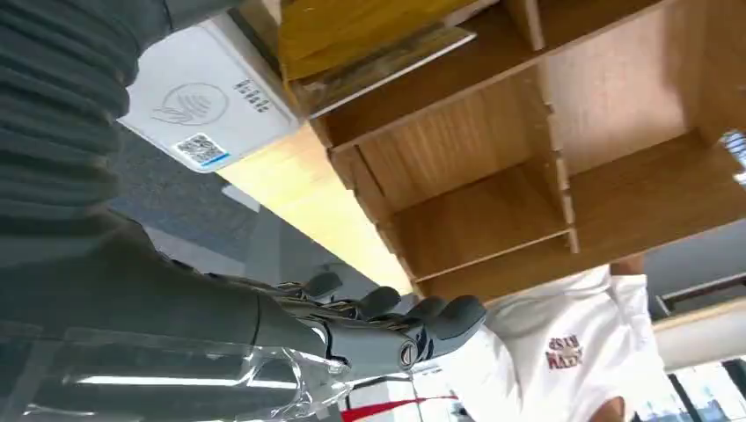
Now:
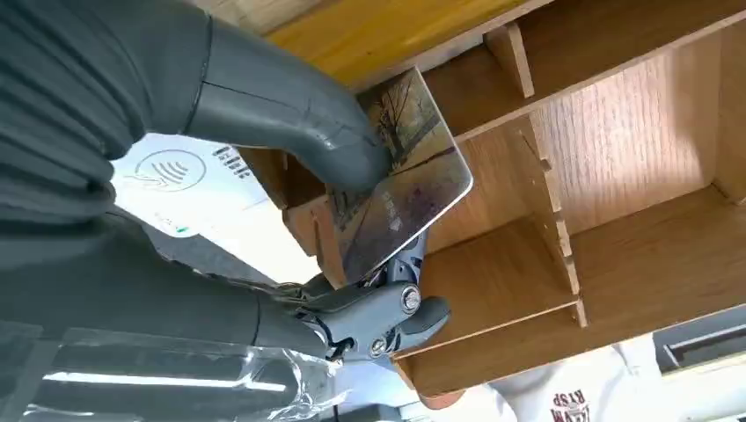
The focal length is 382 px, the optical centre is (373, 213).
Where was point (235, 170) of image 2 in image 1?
[254, 104]
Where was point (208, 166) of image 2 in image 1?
[230, 100]
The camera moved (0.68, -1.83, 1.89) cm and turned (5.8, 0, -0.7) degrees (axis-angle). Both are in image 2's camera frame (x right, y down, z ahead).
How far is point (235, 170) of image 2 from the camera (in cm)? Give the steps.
Match in image 1: (254, 104)
Lens distortion: small
Without the rotation = (254, 104) rotated by (-5.8, 0, 0.7) degrees = (258, 143)
Disparity in y = 143 − 170 = -27 px
Pixels from centre = 143 − 213 = -70 px
Depth = (focal length × move down − pixels from centre × move ahead) / disparity = (382 × (-1.83) − (-70) × 1.89) / (-27) = (-699.06 − (-132.3)) / (-27) = -566.76 / (-27) = 21.0 cm
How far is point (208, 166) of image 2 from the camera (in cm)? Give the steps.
Match in image 1: (230, 100)
Lens distortion: small
Without the rotation = (230, 100) rotated by (-5.8, 0, 0.7) degrees = (235, 139)
Disparity in x = 235 − 208 = 27 px
Pixels from centre = 235 − 373 = -138 px
Depth = (focal length × move right − pixels from centre × move ahead) / disparity = (382 × 0.68 − (-138) × 1.89) / 27 = (259.76 − (-260.82)) / 27 = 520.58 / 27 = 19.3 cm
